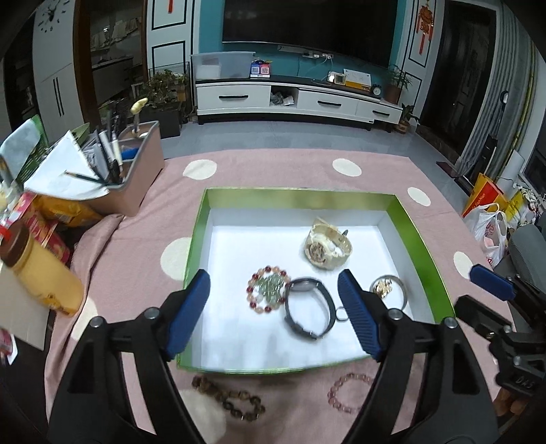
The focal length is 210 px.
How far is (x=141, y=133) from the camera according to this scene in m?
0.33

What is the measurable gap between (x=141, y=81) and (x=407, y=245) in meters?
3.96

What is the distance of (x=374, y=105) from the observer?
1669 millimetres

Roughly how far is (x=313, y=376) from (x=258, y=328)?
0.271 ft

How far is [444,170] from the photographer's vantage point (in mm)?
1564

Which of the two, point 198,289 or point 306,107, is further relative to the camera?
point 306,107

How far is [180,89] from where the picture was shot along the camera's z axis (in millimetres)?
1419

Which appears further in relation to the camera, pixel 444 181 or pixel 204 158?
pixel 444 181

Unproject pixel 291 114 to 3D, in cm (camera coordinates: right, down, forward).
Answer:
(16.7, -89.9, 170.5)

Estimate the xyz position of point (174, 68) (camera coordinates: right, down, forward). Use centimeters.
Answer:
(-88.4, -132.4, 137.1)

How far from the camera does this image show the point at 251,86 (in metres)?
1.42

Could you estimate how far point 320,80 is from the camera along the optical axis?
168.6cm

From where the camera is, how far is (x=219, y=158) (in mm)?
425

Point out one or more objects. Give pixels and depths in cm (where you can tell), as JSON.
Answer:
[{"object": "pink dotted cloth", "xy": [273, 167], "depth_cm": 42.0}, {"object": "cream watch", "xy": [327, 248], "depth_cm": 24.3}, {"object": "yellow bottle", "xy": [41, 277]}, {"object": "brown bead bracelet", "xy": [232, 400]}, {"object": "pink bead bracelet", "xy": [348, 393]}, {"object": "green box", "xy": [300, 193], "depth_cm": 26.8}]

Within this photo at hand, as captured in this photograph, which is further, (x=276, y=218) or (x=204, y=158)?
(x=204, y=158)

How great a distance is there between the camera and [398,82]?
165.9 cm

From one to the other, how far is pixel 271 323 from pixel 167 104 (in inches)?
70.24

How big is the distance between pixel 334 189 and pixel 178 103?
1.58 metres
